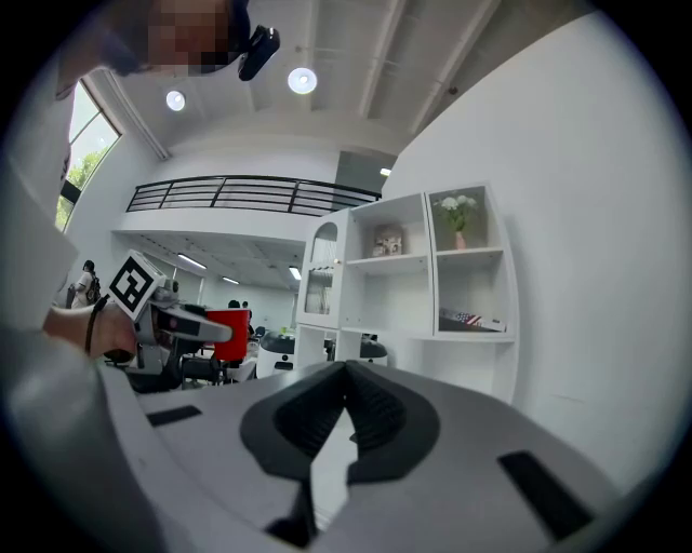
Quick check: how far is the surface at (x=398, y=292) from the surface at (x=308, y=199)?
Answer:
About 2493 mm
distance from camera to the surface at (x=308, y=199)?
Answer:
About 2664 mm
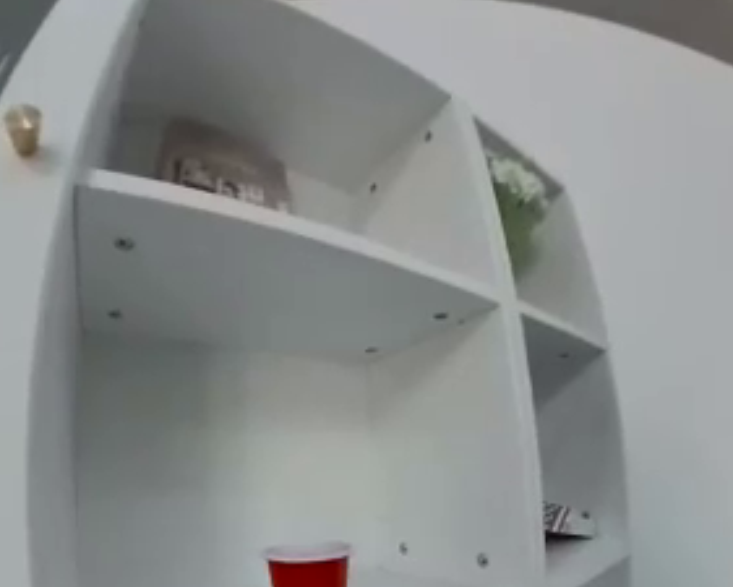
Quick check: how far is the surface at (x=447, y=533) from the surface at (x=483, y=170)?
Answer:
About 450 mm
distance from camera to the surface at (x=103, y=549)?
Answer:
About 288 mm
